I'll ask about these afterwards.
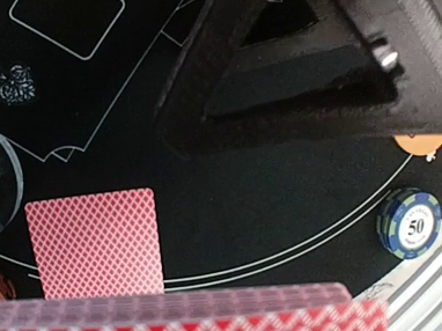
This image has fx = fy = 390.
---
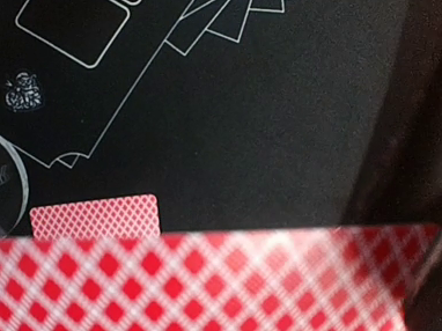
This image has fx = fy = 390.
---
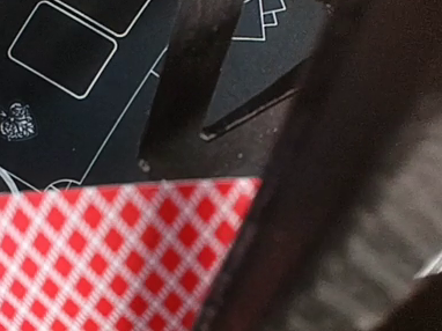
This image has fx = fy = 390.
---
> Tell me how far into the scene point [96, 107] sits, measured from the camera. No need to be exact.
0.18 meters
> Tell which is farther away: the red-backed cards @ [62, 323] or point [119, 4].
Point [119, 4]
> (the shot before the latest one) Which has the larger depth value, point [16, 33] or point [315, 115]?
Point [315, 115]
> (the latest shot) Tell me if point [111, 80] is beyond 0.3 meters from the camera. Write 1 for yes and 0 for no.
0
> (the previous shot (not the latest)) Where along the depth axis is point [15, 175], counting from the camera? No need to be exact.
0.16 meters
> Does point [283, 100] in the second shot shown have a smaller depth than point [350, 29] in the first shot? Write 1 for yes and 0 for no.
0
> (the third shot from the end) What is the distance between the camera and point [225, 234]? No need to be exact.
0.19 meters
